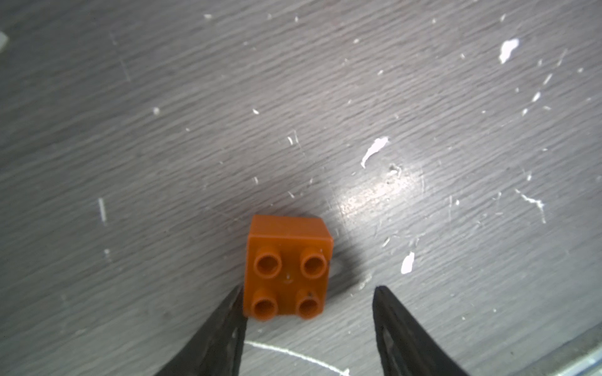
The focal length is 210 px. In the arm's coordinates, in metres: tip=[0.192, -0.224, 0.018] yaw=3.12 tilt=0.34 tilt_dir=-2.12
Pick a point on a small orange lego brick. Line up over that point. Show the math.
Small orange lego brick: at (289, 267)
Going straight down, the gripper lands at: (303, 289)
Error right in the picture ≈ -0.009 m
Error up in the picture ≈ 0.025 m
Picture right, in the arm's axes = (cos(yaw), sin(yaw)) = (cos(3.12), sin(3.12)) = (-1.000, 0.022)
Picture up, in the arm's axes = (-sin(yaw), cos(yaw)) = (-0.022, -1.000)
Move = error right * picture right + error up * picture up = -0.009 * (-1.000, 0.022) + 0.025 * (-0.022, -1.000) = (0.008, -0.025) m
Target = tip + move = (0.192, -0.224) + (0.008, -0.025) = (0.200, -0.249) m
Length of the move = sqrt(0.008^2 + (-0.025)^2) = 0.026 m
Already lined up (within 0.02 m)? 0.026 >= 0.02, so no
